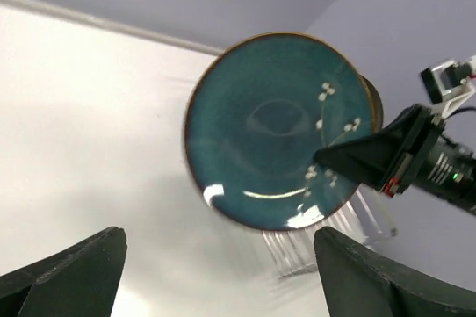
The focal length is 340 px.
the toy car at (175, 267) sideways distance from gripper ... toy car not visible
